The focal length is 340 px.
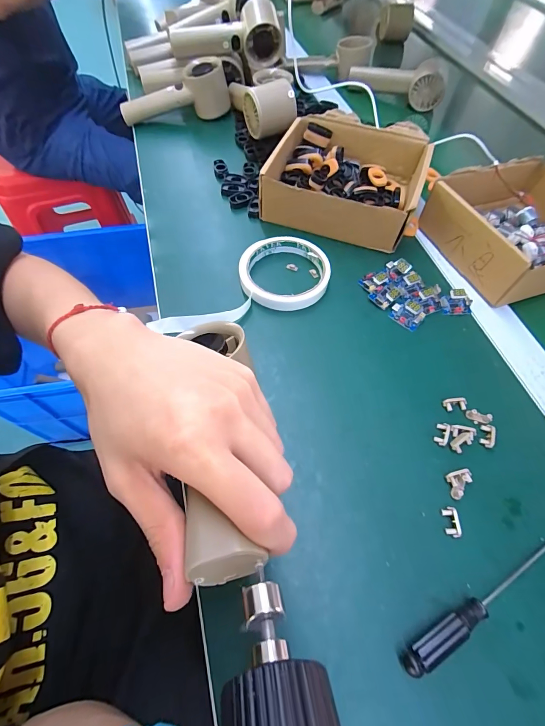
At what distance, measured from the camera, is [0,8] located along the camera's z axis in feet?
1.81

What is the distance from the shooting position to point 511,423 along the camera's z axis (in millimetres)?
276

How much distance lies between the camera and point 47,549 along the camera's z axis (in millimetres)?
317

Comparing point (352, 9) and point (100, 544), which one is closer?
point (100, 544)

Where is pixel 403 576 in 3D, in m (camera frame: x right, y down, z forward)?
(0.088, 0.143, 0.226)

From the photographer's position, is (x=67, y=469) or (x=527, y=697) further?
(x=67, y=469)

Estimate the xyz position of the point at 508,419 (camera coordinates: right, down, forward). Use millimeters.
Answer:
(193, 47, 278)

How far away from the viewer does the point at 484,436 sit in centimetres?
27.4

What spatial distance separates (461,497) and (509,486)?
1.61 inches

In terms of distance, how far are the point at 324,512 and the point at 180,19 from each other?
677 mm

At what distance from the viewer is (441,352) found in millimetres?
315

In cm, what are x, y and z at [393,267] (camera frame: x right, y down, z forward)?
(12.9, -10.2, 36.2)

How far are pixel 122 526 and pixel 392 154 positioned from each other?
53.6cm

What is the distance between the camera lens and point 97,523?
0.36 m

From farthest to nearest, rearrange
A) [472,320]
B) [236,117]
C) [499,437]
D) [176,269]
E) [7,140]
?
[7,140] → [236,117] → [176,269] → [472,320] → [499,437]

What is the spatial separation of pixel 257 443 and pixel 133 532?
0.29m

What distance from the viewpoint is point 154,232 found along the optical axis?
39.2cm

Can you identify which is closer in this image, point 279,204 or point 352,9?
point 279,204

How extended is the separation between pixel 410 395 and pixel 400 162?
30.8 cm

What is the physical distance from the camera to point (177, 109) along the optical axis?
1.653 feet

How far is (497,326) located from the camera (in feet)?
1.08

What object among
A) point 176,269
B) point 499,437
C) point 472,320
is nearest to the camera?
point 499,437

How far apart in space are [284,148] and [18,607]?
52.1 cm
